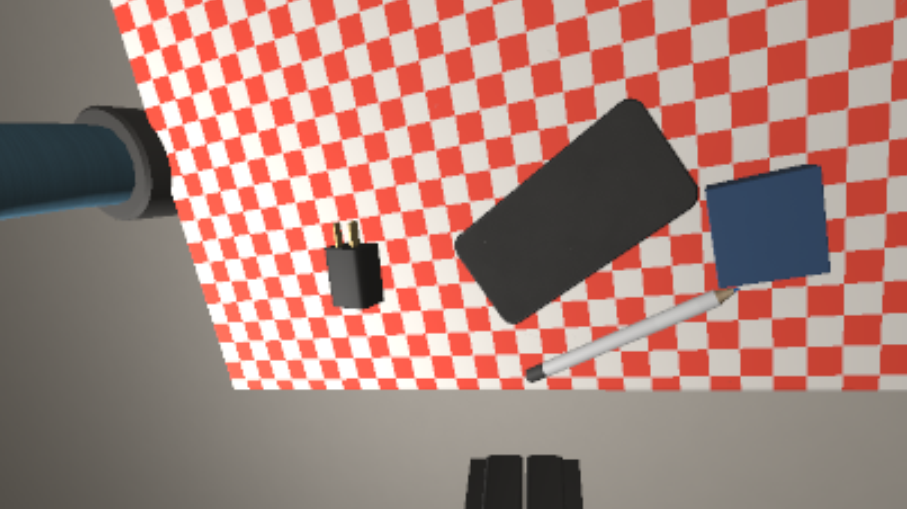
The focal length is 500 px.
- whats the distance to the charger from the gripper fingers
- 278 millimeters
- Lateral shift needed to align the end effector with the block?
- Right: 112 millimeters
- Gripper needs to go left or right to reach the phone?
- Right
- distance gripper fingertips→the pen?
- 218 millimeters
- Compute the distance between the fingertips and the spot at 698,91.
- 249 millimeters
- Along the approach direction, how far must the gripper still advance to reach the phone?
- 219 millimeters
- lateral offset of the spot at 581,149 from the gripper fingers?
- Right: 29 millimeters
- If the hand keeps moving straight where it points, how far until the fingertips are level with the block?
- 153 millimeters
